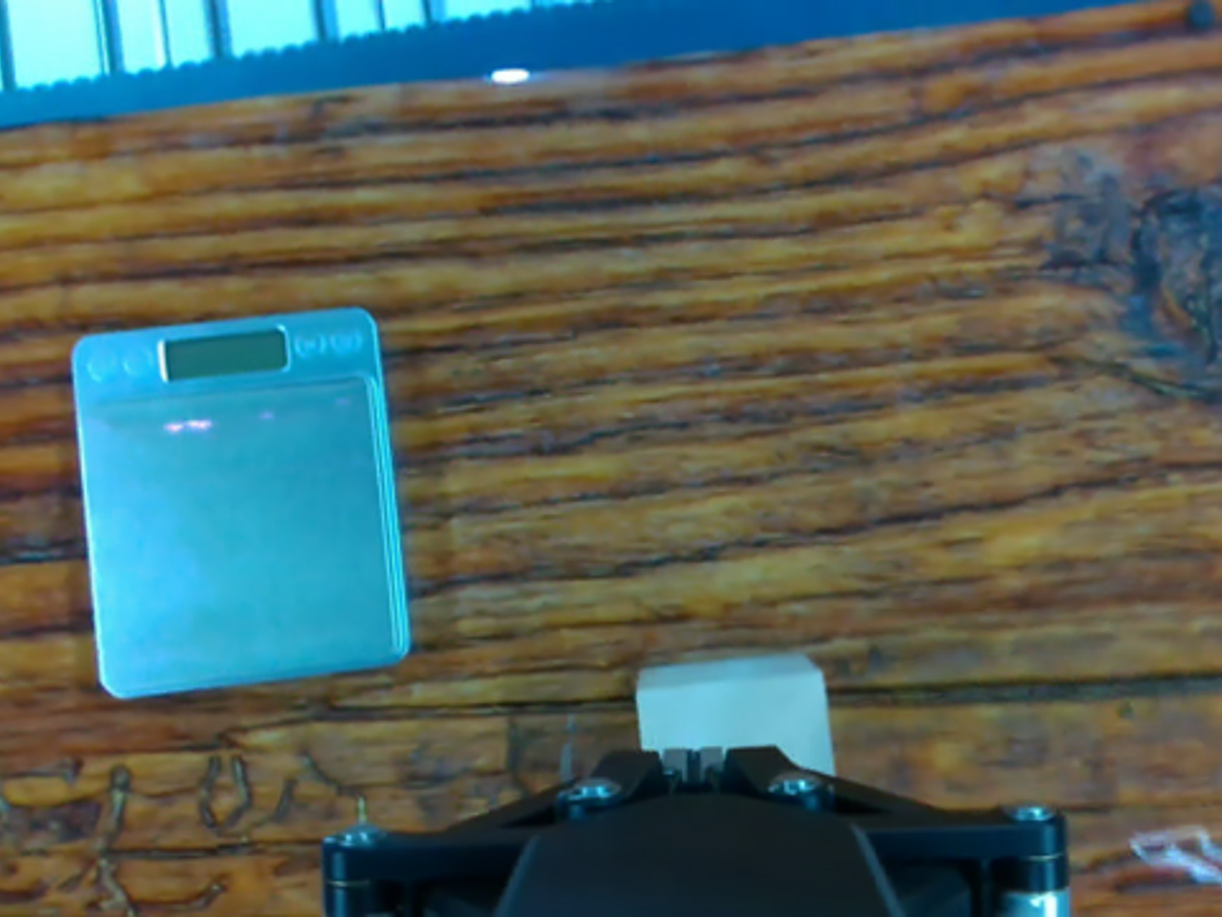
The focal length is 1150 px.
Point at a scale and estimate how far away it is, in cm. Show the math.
Location: (230, 408)
Edges: (221, 321), (258, 681)
Span in pixels = sqrt((258 - 221)**2 + (681 - 321)**2) = 362 px
Physical span ~ 12.6 cm
Distance from the camera = focal length * physical span / span in pixels = 1150 * 12.6 / 362 = 40.0 cm
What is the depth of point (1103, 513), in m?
0.421
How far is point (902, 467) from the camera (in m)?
0.420
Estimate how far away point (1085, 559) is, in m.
0.420
